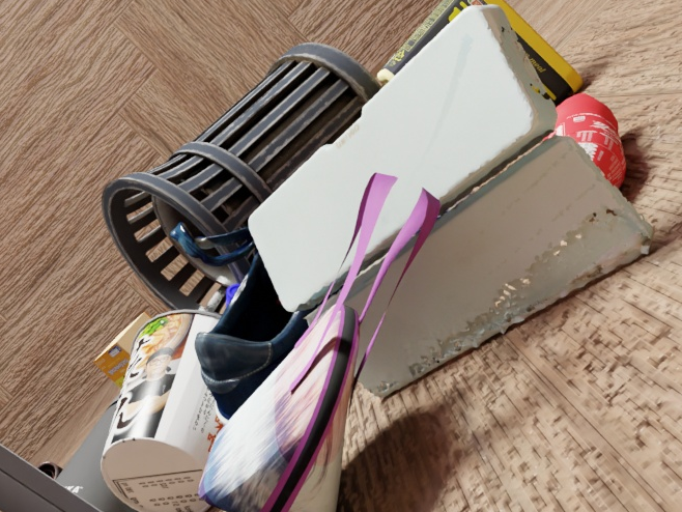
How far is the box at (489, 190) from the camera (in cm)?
48.2
